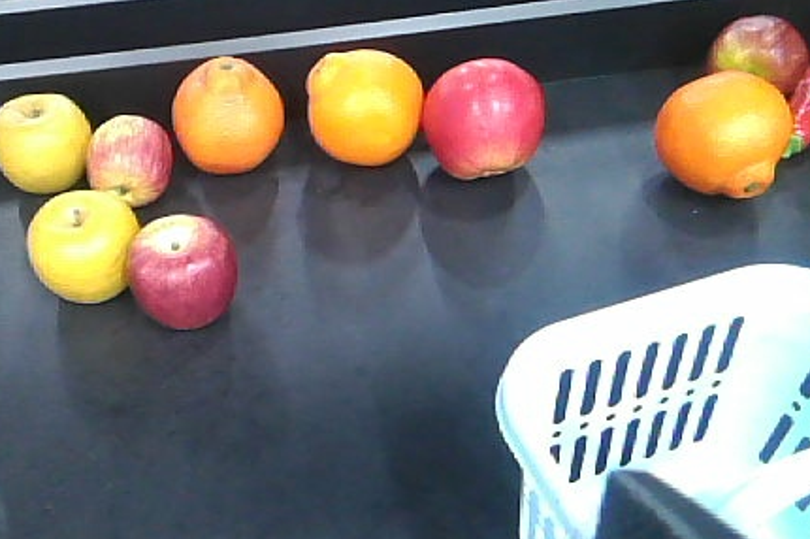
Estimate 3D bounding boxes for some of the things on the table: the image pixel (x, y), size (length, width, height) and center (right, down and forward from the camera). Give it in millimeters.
- red apple: [183, 270]; [70, 58, 66]; [-151, 11, 636] mm
- yellow apple: [78, 244]; [74, 60, 65]; [-227, -7, 652] mm

